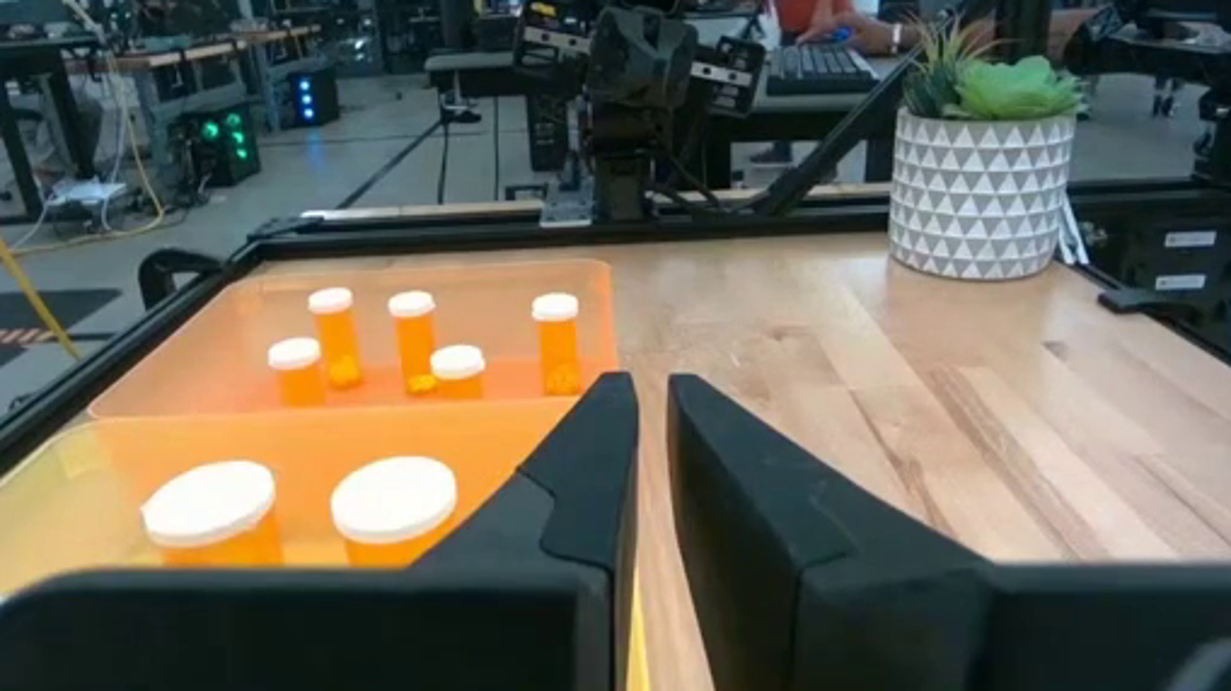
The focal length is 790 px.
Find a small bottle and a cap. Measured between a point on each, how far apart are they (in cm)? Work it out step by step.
Small bottle: at (330, 303), depth ≈ 48.9 cm
Cap: at (395, 498), depth ≈ 28.1 cm
Difference across the image ≈ 11.0 cm
Depth difference = 48.9 − 28.1 = 20.8 cm
Distance = √(difference across the image² + depth difference²) = √(11.0² + 20.8²) = 23.5 cm
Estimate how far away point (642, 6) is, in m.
0.585
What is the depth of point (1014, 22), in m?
0.658
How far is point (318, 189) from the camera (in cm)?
420.9
